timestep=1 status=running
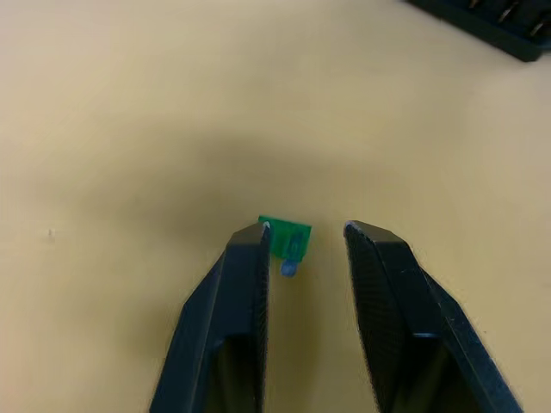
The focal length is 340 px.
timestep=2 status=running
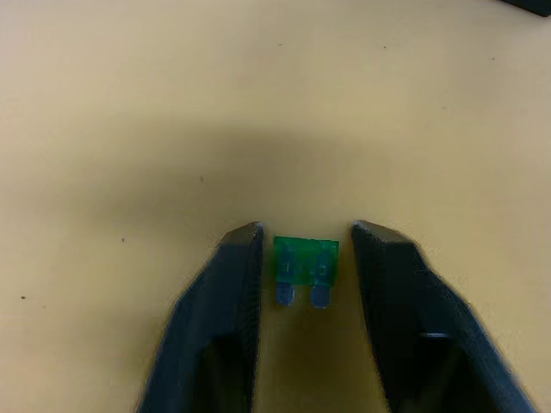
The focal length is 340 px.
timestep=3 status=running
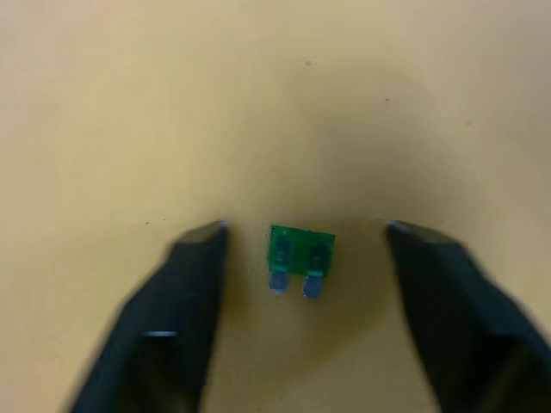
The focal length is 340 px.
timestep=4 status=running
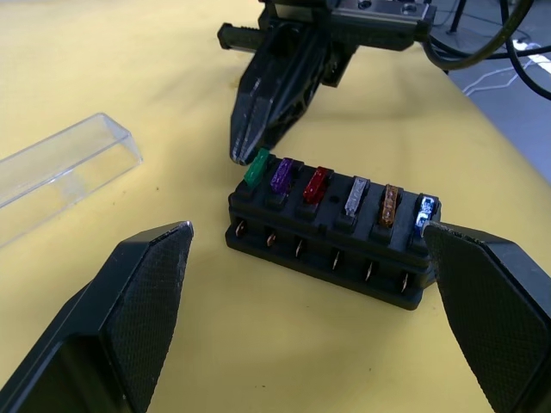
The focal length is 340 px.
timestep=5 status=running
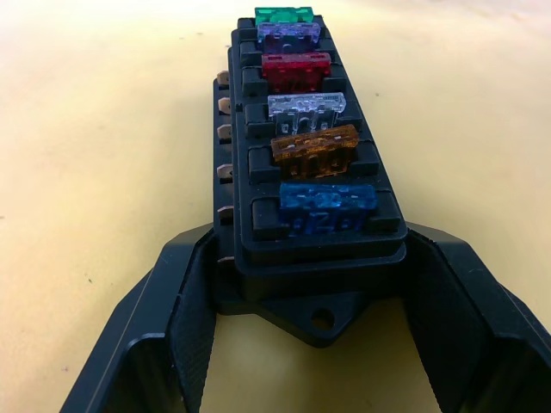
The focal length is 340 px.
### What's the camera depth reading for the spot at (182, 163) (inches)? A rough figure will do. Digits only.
5

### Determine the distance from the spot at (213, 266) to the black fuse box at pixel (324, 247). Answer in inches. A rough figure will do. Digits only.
1

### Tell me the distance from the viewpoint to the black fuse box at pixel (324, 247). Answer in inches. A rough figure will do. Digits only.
3

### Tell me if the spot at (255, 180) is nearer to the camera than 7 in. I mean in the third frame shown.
yes

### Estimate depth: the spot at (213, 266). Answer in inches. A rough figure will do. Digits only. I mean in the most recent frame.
3

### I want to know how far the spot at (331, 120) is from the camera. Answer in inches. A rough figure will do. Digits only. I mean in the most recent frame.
4

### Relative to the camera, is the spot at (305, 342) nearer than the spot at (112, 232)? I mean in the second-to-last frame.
yes

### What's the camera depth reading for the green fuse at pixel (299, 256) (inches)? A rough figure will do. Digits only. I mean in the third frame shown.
4

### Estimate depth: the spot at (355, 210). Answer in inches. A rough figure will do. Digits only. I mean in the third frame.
4

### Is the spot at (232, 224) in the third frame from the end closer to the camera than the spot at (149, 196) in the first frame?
yes

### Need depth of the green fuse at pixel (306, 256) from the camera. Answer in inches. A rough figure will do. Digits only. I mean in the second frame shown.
4

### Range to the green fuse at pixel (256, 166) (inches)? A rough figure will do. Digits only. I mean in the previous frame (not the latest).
6

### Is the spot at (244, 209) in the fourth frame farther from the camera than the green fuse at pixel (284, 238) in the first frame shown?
yes

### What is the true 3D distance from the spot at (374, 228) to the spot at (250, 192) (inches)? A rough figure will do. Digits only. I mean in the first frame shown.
2

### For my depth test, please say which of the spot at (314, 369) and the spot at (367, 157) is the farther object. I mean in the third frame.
spot at (367, 157)

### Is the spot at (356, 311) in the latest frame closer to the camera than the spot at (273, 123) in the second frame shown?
yes

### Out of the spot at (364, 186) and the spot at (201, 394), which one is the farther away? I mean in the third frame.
spot at (364, 186)

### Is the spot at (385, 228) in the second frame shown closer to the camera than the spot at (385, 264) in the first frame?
no

